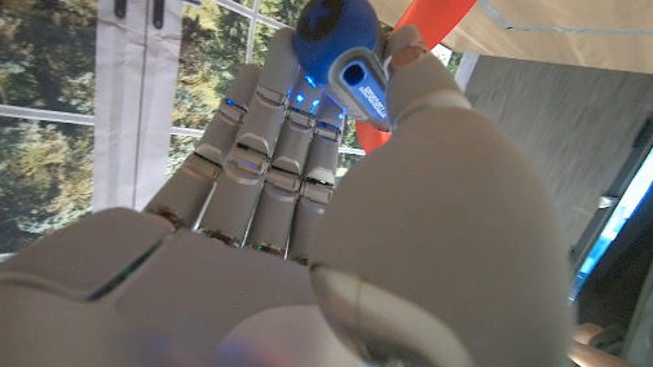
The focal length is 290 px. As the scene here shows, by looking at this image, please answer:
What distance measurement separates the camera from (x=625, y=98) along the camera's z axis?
1440mm

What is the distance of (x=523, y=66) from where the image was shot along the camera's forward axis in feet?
5.622

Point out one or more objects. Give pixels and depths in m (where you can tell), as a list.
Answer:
- screwdriver (338, 32): 0.101 m
- ribbon (445, 3)

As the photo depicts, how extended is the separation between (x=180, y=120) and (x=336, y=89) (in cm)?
42.9

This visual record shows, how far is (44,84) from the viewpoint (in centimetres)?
34.0

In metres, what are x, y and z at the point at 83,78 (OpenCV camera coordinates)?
(-0.328, -0.131, 0.362)

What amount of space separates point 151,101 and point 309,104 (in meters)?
0.401

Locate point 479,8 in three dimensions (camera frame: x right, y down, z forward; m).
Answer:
(0.225, -0.242, 0.444)

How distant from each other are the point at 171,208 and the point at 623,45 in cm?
62.7

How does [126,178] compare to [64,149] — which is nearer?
[64,149]

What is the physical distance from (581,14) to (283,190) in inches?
18.49

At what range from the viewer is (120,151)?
16.52 inches

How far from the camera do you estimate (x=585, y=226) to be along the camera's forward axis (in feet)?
5.089

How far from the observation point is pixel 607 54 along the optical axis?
0.503 metres

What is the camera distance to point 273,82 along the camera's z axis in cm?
11.9

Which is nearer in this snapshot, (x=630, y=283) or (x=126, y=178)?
(x=126, y=178)

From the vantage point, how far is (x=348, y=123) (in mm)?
714

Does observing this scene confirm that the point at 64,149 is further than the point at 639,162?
No
